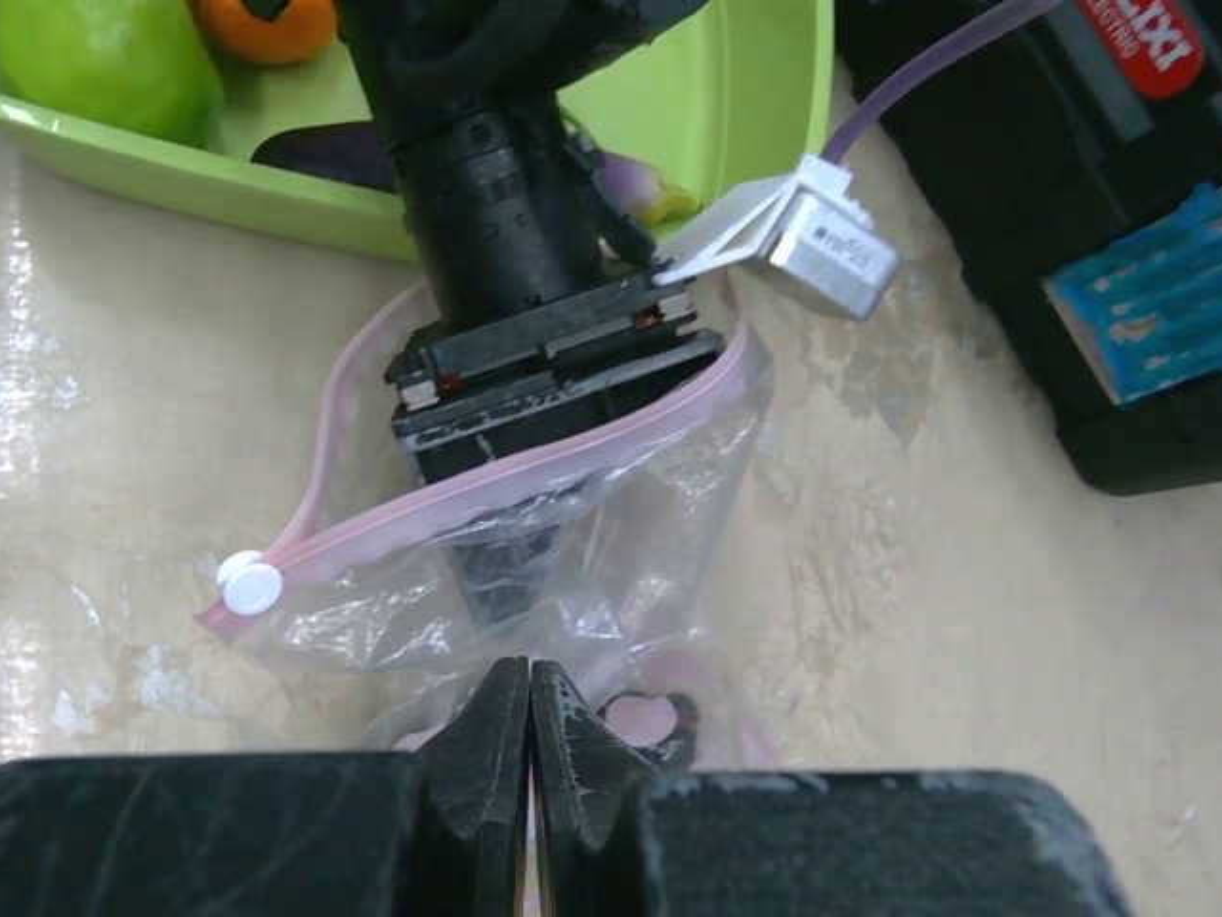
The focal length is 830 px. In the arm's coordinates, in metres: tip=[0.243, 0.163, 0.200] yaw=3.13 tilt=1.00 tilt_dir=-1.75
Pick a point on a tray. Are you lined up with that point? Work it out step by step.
Tray: pixel (705, 106)
Spot straight below the gripper: (412, 674)
Offset right in the picture ≈ 0.142 m
Offset up in the picture ≈ 0.285 m
Picture right, in the arm's axes = (cos(yaw), sin(yaw)) = (cos(3.13), sin(3.13)) = (-1.000, 0.012)
Picture up, in the arm's axes = (-sin(yaw), cos(yaw)) = (-0.012, -1.000)
Move = offset right * picture right + offset up * picture up = 0.142 * (-1.000, 0.012) + 0.285 * (-0.012, -1.000) = (-0.145, -0.283) m
New position = tip + move = (0.243, 0.163) + (-0.145, -0.283) = (0.098, -0.120) m
Length of the move = sqrt((-0.145)^2 + (-0.283)^2) = 0.318 m
Lined up (within 0.02 m)? 0.318 >= 0.02, so no
